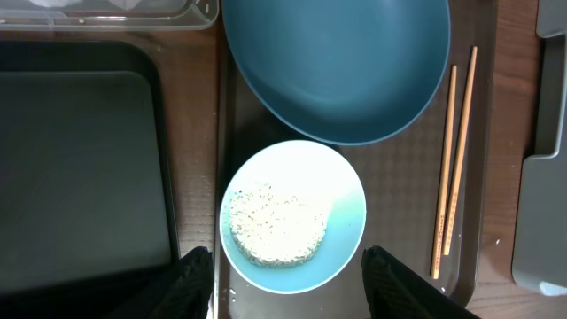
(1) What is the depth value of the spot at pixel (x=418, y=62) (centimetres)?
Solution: Roughly 26.8 cm
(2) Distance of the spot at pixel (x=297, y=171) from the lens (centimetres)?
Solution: Roughly 25.9 cm
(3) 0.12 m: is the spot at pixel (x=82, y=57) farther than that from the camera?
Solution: Yep
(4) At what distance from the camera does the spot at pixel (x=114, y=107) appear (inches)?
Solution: Roughly 8.6 in
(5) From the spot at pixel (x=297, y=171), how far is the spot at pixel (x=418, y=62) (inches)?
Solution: Roughly 6.0 in
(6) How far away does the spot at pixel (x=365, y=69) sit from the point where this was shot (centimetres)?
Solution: Roughly 28.4 cm
